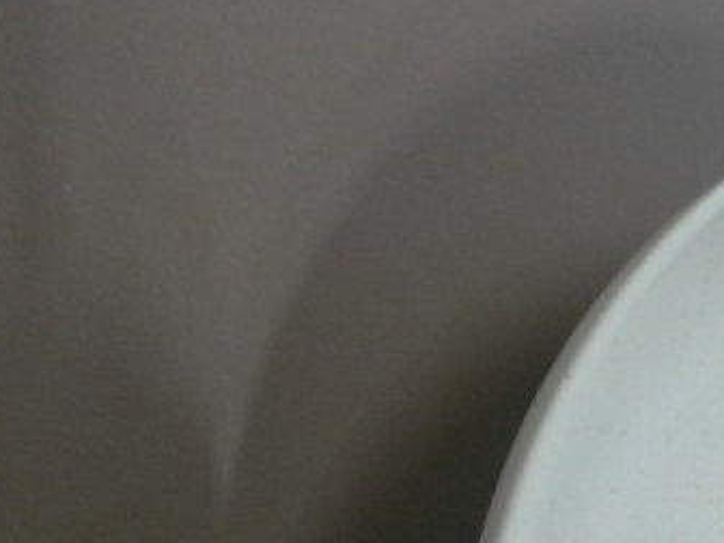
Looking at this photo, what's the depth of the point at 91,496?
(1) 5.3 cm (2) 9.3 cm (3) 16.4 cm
3
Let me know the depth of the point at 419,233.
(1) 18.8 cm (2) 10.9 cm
1
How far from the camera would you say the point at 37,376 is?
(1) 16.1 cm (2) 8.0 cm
1
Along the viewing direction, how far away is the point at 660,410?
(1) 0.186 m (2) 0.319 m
1
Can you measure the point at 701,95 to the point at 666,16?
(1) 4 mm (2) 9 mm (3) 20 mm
3
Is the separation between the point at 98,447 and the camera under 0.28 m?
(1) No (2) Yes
2
